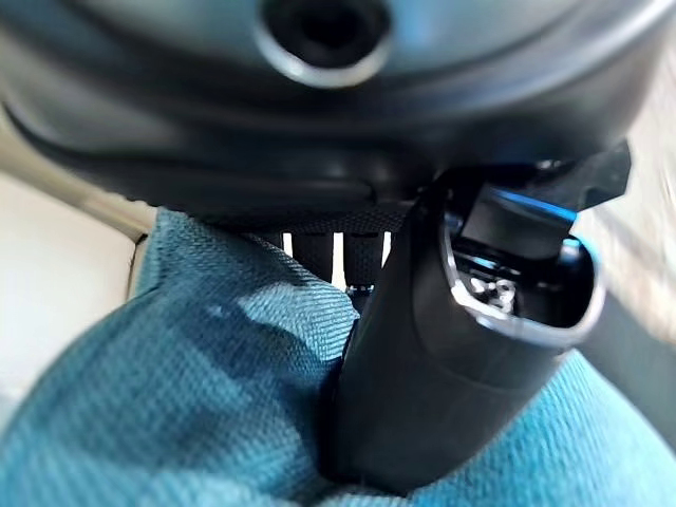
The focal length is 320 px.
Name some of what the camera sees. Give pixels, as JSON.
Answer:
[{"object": "teal cloth", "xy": [191, 400]}]

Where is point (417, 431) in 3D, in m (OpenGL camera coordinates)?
(0.013, -0.033, -0.063)

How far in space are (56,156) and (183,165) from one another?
0.088ft

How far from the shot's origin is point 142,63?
43 millimetres

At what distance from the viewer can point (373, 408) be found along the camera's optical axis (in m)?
0.065

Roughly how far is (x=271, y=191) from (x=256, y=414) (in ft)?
0.152

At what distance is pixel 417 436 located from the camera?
0.210 feet

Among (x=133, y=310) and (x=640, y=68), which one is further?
(x=133, y=310)

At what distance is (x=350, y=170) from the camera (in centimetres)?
5.9

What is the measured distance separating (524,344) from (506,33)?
44mm

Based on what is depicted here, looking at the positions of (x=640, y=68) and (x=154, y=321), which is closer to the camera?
(x=640, y=68)

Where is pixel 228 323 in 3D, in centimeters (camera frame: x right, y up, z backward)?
(-2.9, -1.3, -7.4)

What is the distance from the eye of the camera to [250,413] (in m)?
0.066

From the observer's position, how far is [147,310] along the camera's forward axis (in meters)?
0.071

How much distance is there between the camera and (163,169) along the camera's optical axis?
0.061 metres

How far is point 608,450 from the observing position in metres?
0.073

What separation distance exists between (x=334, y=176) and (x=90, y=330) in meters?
0.060
